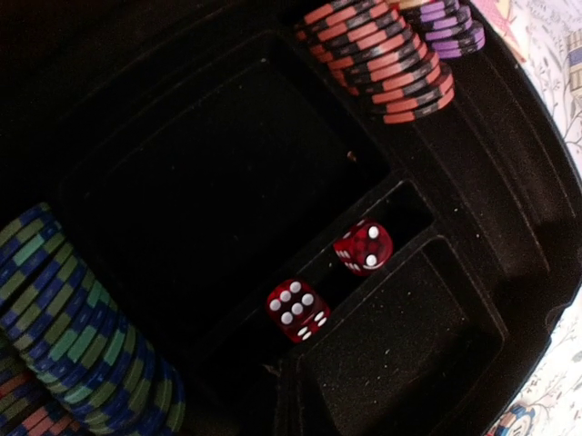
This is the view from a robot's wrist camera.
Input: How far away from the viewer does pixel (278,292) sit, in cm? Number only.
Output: 9.8
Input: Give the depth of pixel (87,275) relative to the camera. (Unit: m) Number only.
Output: 0.079
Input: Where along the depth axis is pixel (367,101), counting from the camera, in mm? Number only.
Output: 99
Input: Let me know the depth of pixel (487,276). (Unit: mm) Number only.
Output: 129
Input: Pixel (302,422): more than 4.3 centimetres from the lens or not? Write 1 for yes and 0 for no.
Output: 1
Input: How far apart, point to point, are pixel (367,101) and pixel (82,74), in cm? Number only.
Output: 9.2
